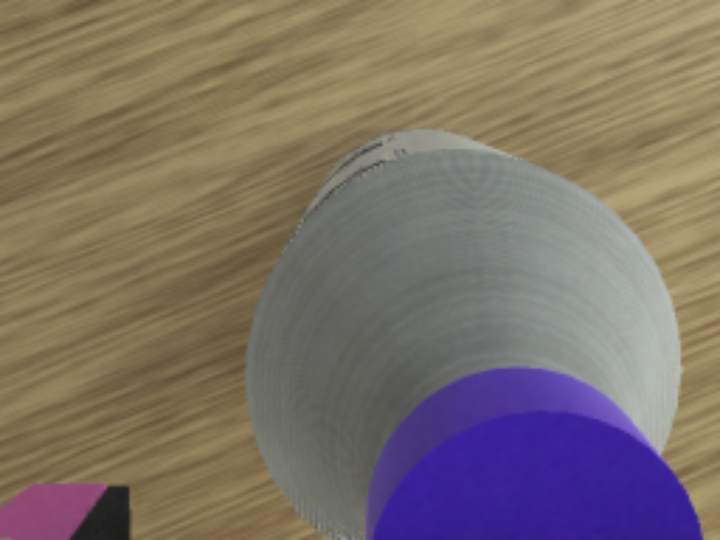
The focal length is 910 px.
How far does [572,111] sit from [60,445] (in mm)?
183

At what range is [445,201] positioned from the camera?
124 mm

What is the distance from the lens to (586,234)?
0.12 meters

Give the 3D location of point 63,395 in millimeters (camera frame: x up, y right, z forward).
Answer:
(-36, -87, 283)

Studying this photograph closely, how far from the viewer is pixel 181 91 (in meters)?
0.27

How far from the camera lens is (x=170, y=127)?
0.27 meters

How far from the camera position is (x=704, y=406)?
0.925 feet

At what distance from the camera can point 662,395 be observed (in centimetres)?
12.4

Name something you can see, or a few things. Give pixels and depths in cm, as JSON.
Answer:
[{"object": "bottle", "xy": [442, 313], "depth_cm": 10.7}]

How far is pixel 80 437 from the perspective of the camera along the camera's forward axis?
28.6cm

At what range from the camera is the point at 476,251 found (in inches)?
4.52

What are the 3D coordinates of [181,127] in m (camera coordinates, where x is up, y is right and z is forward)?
(0.042, -0.052, 0.268)
